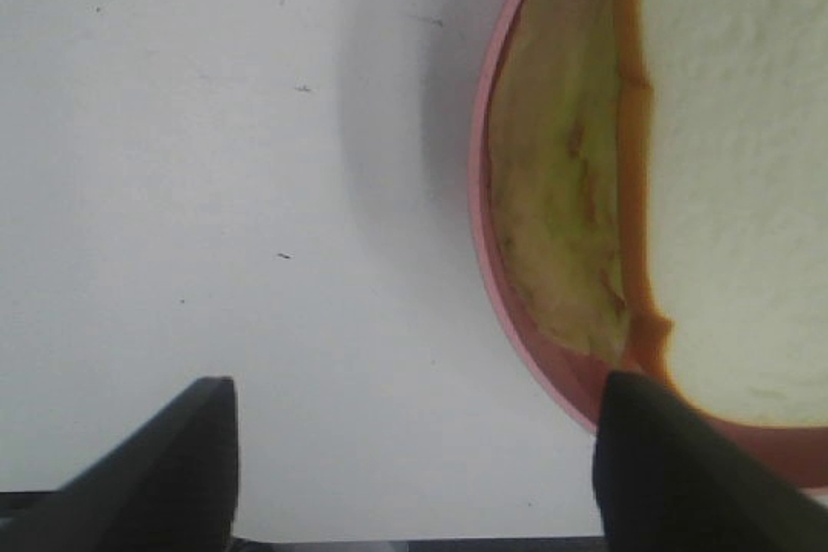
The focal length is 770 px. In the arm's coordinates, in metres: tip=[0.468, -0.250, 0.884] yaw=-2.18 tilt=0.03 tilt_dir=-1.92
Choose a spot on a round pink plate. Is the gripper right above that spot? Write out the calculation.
Round pink plate: at (483, 217)
Spot straight below the gripper: (397, 188)
Offset right in the image ≈ 0.024 m
Offset up in the image ≈ -0.001 m
Image right, in the arm's axes = (cos(yaw), sin(yaw)) = (cos(-2.18), sin(-2.18)) = (-0.572, -0.820)
Image up, in the arm's axes = (-sin(yaw), cos(yaw)) = (0.820, -0.572)
Move = offset right × image right + offset up × image up = 0.024 × (-0.572, -0.820) + (-0.001) × (0.820, -0.572) = (-0.015, -0.019) m
New position = tip + move = (0.468, -0.250) + (-0.015, -0.019) = (0.453, -0.269) m
Length of the move = √((-0.015)² + (-0.019)²) = 0.024 m
Lined up (within 0.02 m)? 0.024 ≥ 0.02, so no
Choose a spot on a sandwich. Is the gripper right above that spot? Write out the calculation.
Sandwich: at (771, 154)
Spot straight below the gripper: (397, 188)
Offset right in the image ≈ 0.090 m
Offset up in the image ≈ 0.024 m
Image right, in the arm's axes = (cos(yaw), sin(yaw)) = (cos(-2.18), sin(-2.18)) = (-0.572, -0.820)
Image up, in the arm's axes = (-sin(yaw), cos(yaw)) = (0.820, -0.572)
Move = offset right × image right + offset up × image up = 0.090 × (-0.572, -0.820) + 0.024 × (0.820, -0.572) = (-0.032, -0.088) m
New position = tip + move = (0.468, -0.250) + (-0.032, -0.088) = (0.436, -0.338) m
Length of the move = √((-0.032)² + (-0.088)²) = 0.094 m
Lined up (within 0.02 m)? 0.094 ≥ 0.02, so no
